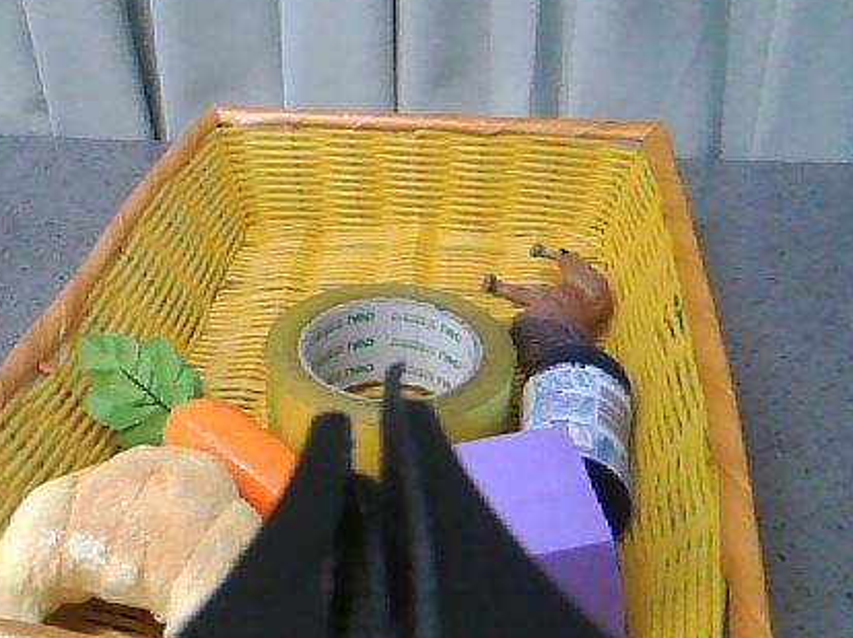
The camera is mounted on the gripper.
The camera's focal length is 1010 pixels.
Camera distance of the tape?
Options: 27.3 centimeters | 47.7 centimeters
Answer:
47.7 centimeters
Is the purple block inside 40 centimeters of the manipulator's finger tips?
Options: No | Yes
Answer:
Yes
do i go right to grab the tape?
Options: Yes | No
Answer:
No
